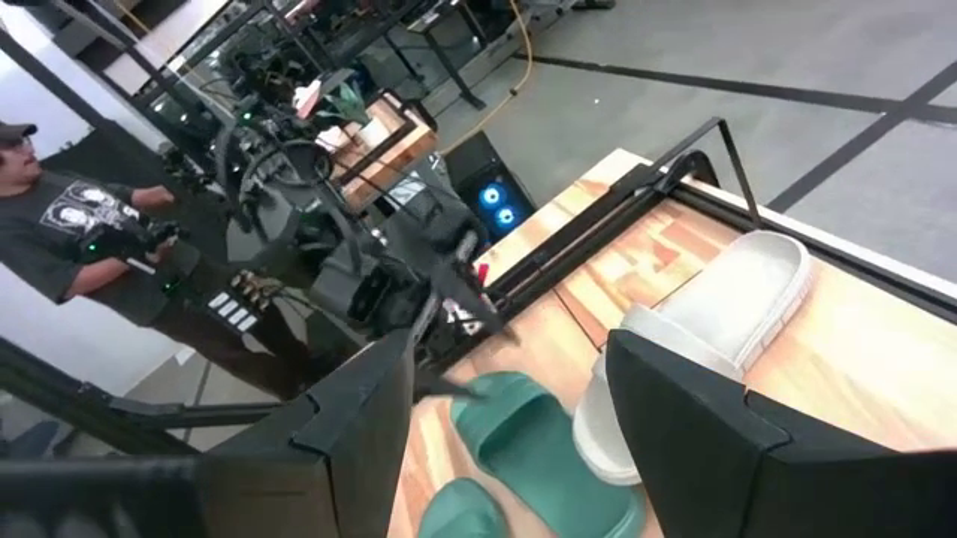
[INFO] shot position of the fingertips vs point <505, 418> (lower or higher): higher
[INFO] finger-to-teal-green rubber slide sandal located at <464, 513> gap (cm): 40.4
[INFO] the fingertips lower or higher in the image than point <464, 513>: higher
